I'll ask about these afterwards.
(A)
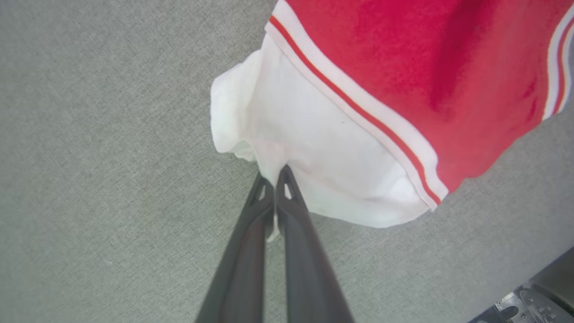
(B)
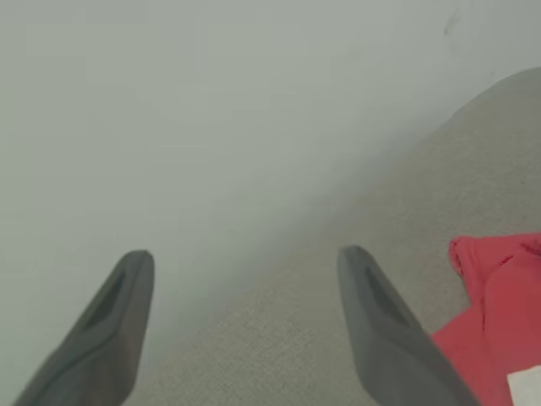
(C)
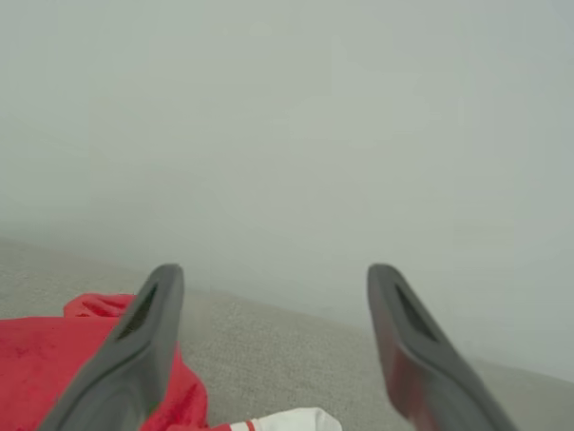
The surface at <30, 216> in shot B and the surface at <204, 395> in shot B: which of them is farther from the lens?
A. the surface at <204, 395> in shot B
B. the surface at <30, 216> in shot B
B
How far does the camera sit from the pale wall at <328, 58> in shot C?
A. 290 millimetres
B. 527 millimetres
B
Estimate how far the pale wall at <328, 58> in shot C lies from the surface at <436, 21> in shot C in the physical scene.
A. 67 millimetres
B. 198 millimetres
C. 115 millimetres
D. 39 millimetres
C
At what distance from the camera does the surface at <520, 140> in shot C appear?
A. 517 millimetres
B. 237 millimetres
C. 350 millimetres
A
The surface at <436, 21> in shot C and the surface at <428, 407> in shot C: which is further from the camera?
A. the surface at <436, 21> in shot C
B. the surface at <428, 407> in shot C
A
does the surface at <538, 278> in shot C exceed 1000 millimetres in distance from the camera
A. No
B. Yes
A
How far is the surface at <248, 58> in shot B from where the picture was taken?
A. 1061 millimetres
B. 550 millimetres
B
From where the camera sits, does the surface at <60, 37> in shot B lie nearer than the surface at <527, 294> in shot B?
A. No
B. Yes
A
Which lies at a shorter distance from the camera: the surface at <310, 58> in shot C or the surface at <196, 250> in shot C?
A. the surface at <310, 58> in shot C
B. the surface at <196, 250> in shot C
A
